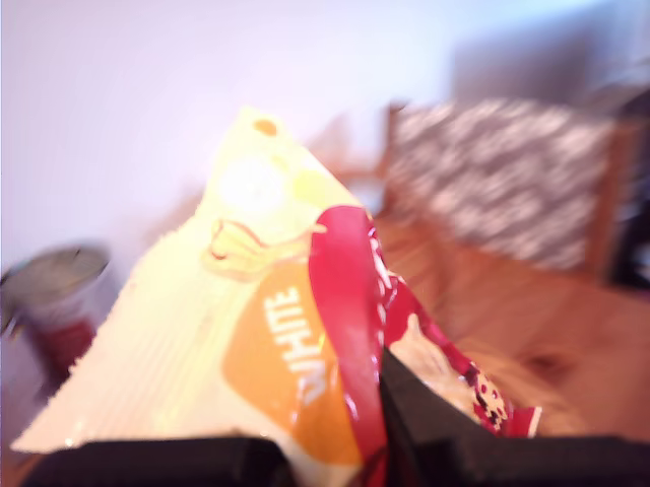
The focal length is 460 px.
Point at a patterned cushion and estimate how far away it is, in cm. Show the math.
Location: (508, 171)
Endpoints: (395, 149), (595, 197)
Size in the image = √((595 - 395)² + (197 - 149)²) = 206 px
Real size ≈ 26.8 cm
Depth = focal length · real size / size in the image = 460 · 26.8 / 206 = 59.8 cm
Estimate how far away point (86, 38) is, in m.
0.448
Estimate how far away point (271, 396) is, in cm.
7.9
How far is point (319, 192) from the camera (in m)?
0.132
